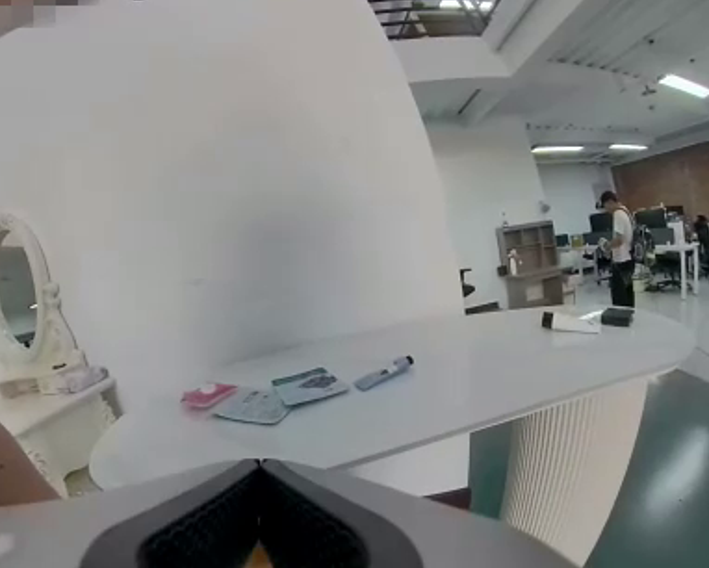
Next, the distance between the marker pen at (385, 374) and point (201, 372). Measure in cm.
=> 63.6 cm
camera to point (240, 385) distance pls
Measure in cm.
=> 53.1 cm
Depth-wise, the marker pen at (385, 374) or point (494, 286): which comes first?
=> The marker pen at (385, 374)
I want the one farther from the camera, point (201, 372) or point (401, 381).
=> Point (201, 372)
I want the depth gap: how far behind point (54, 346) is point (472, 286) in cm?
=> 270.1 cm
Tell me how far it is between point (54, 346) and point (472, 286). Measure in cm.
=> 371.2 cm
